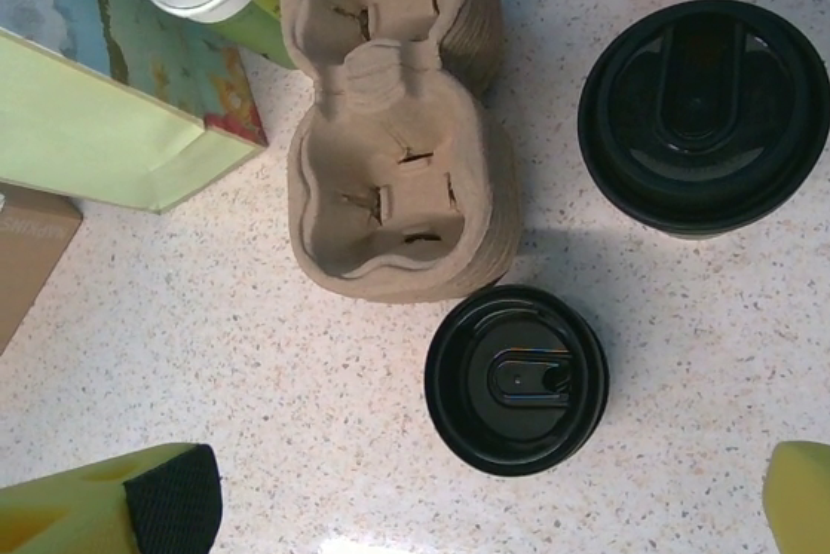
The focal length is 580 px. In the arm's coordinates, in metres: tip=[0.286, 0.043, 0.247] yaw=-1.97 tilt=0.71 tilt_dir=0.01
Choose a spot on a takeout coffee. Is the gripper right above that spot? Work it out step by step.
Takeout coffee: at (704, 116)
Going straight down, the gripper lands at: (627, 392)
Offset right in the image ≈ 0.043 m
Offset up in the image ≈ 0.101 m
Image right, in the arm's axes = (cos(yaw), sin(yaw)) = (cos(-1.97), sin(-1.97)) = (-0.389, -0.921)
Image up, in the arm's axes = (-sin(yaw), cos(yaw)) = (0.921, -0.389)
Move = offset right × image right + offset up × image up = 0.043 × (-0.389, -0.921) + 0.101 × (0.921, -0.389) = (0.076, -0.079) m
Target = tip + move = (0.286, 0.043) + (0.076, -0.079) = (0.362, -0.036) m
Distance to move = √(0.076² + (-0.079)²) = 0.110 m
Lined up (within 0.02 m)? 0.110 ≥ 0.02, so no
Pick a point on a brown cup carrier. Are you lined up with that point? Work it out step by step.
Brown cup carrier: at (398, 176)
Going straight down, the gripper lands at: (627, 392)
Offset right in the image ≈ -0.111 m
Offset up in the image ≈ 0.118 m
Image right, in the arm's axes = (cos(yaw), sin(yaw)) = (cos(-1.97), sin(-1.97)) = (-0.389, -0.921)
Image up, in the arm's axes = (-sin(yaw), cos(yaw)) = (0.921, -0.389)
Move = offset right × image right + offset up × image up = -0.111 × (-0.389, -0.921) + 0.118 × (0.921, -0.389) = (0.152, 0.056) m
Target = tip + move = (0.286, 0.043) + (0.152, 0.056) = (0.438, 0.099) m
Distance to move = √(0.152² + 0.056²) = 0.162 m
Lined up (within 0.02 m)? 0.162 ≥ 0.02, so no
